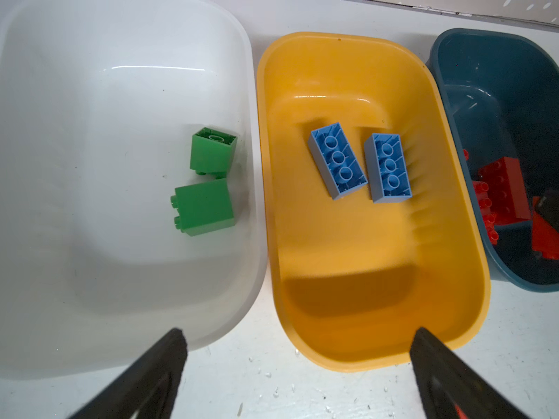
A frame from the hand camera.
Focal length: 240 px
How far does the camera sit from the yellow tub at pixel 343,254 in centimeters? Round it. 22 centimeters.
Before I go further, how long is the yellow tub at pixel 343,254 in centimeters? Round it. 24 centimeters.
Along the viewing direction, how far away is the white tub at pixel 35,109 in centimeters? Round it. 17 centimeters.
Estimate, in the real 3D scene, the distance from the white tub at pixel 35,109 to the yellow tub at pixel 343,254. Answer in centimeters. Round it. 26 centimeters.
